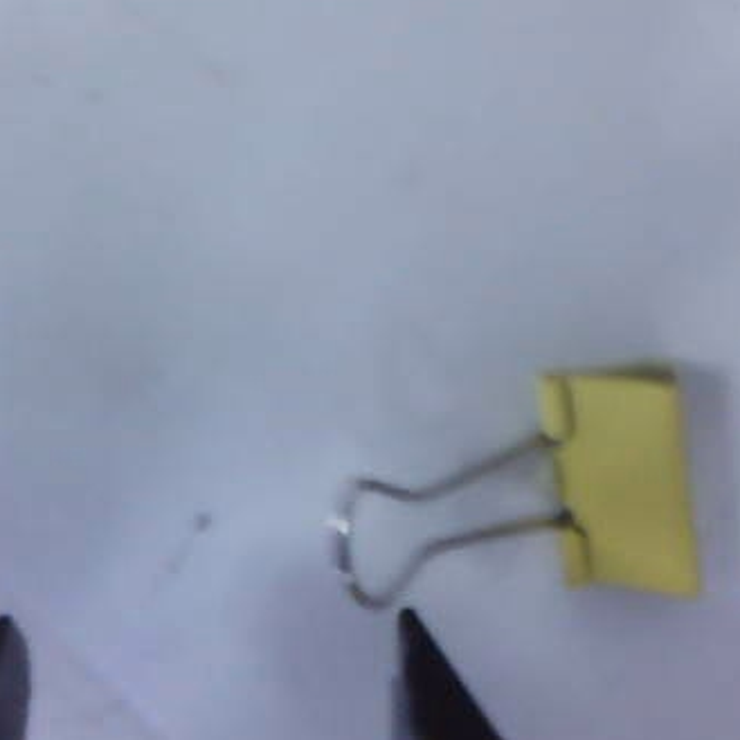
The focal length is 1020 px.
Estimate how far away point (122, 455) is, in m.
0.128
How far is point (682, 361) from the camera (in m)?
0.128
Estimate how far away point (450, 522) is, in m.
0.129
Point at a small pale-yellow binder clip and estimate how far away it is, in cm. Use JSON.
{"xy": [612, 423], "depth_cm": 12.4}
